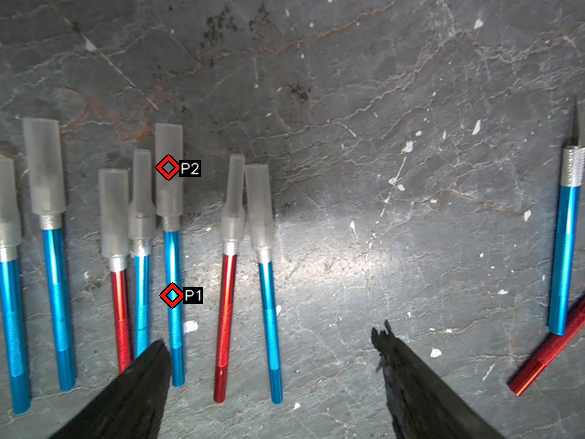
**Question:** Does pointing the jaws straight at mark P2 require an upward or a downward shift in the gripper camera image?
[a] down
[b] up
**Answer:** [b] up

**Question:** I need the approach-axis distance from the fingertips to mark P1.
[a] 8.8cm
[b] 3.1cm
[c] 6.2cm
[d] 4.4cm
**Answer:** [d] 4.4cm

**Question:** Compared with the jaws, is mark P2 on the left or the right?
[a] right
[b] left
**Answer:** [b] left

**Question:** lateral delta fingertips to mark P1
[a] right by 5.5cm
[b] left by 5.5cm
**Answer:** [b] left by 5.5cm

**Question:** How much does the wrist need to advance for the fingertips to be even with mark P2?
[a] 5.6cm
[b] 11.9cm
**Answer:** [a] 5.6cm

